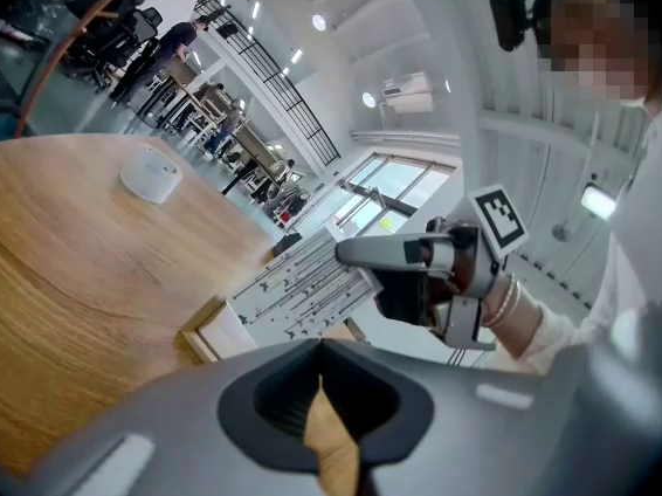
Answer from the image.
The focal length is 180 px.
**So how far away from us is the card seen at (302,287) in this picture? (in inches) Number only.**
7

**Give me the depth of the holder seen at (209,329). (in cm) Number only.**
15

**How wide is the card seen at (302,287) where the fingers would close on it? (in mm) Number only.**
114

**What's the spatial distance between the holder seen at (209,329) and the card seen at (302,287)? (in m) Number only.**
0.10

